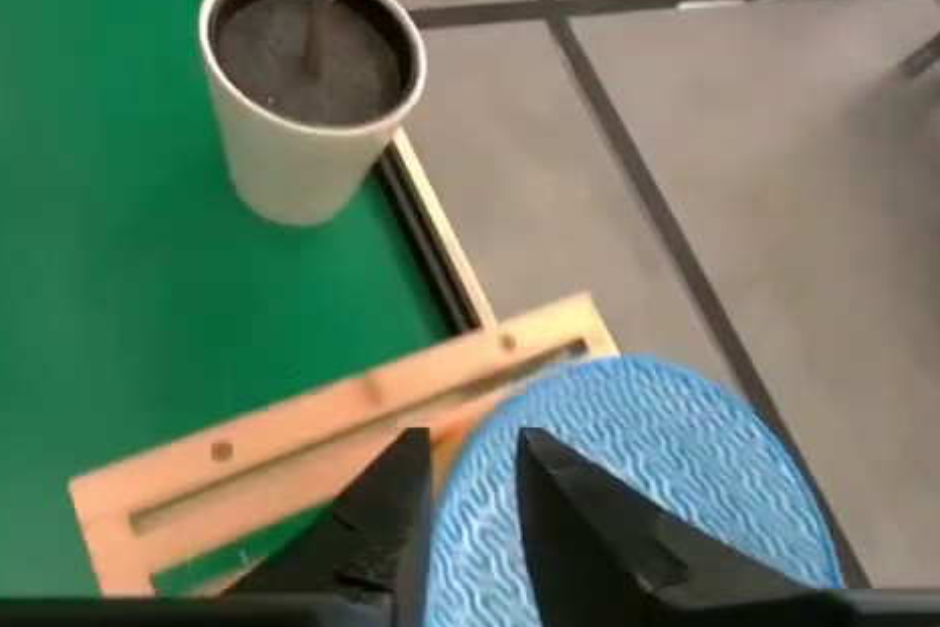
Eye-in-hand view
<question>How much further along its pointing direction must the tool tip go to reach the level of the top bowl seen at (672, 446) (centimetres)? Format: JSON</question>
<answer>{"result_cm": 6.8}</answer>
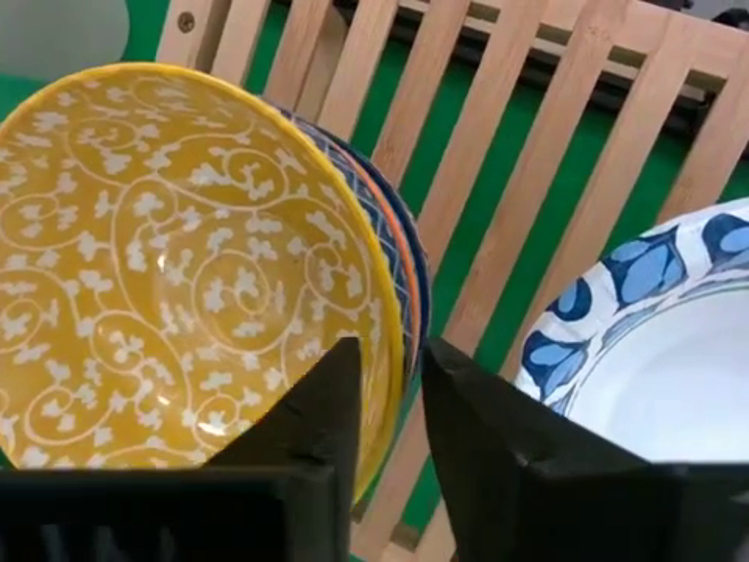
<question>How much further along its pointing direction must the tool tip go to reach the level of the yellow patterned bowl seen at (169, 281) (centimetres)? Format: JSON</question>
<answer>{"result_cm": 6.0}</answer>
